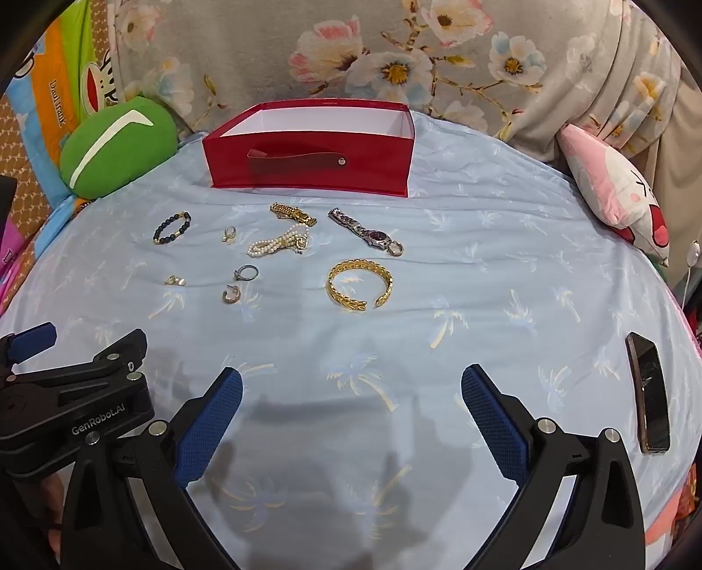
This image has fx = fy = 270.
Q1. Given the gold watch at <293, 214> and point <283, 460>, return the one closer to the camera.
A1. Point <283, 460>

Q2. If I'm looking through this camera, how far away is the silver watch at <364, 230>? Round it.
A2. Approx. 12 inches

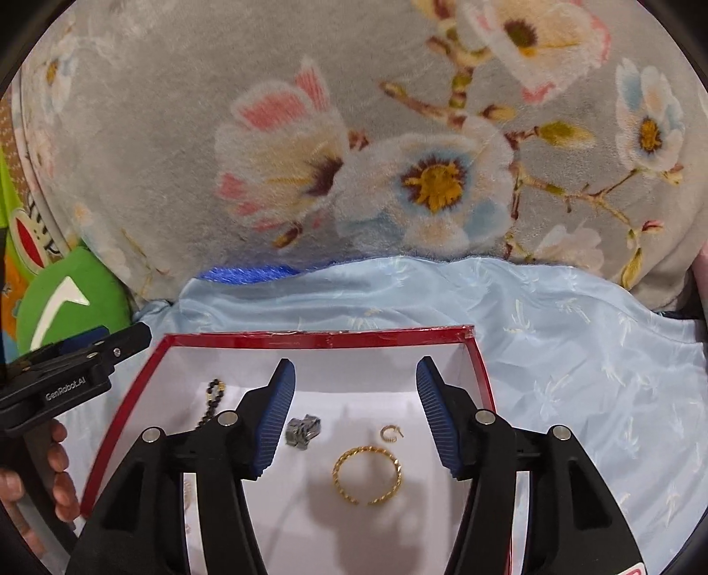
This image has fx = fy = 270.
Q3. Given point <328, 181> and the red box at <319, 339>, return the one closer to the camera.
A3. The red box at <319, 339>

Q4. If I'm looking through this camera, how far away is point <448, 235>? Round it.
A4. Approx. 12 inches

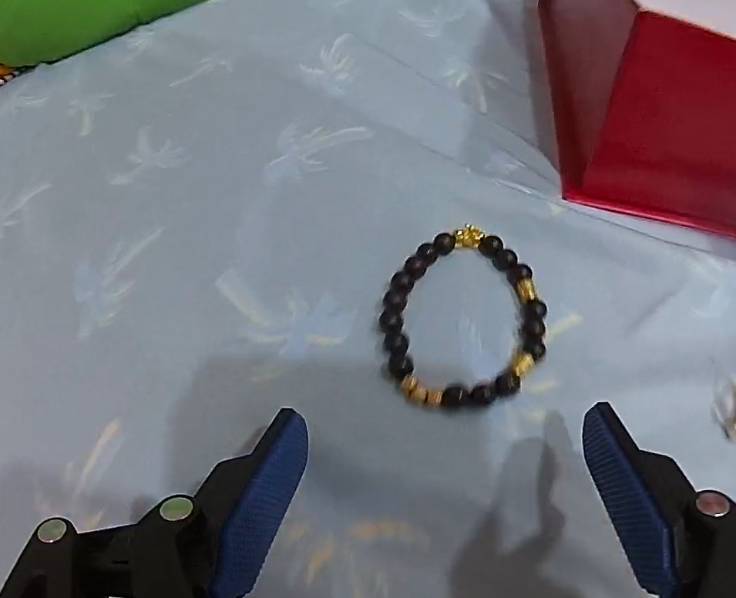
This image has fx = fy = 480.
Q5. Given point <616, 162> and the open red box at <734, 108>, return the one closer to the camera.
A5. The open red box at <734, 108>

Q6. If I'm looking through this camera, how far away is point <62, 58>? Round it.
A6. Approx. 12 inches

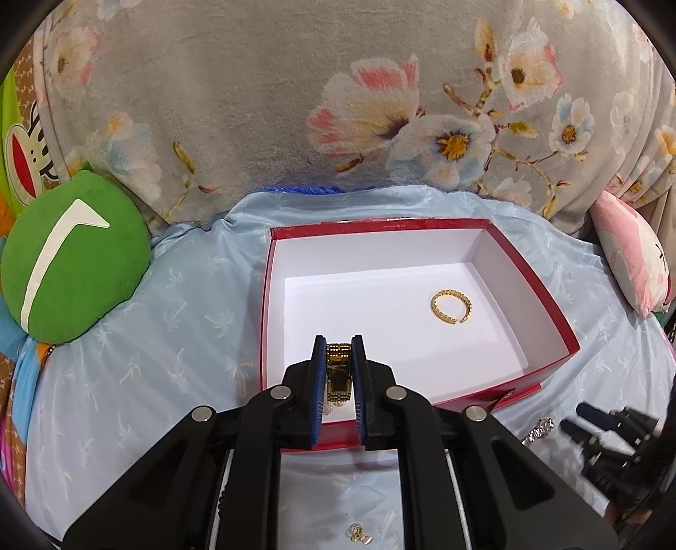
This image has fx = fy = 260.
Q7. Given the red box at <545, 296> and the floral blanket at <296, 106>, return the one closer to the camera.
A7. The red box

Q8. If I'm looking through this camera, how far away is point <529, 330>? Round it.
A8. Approx. 11 inches

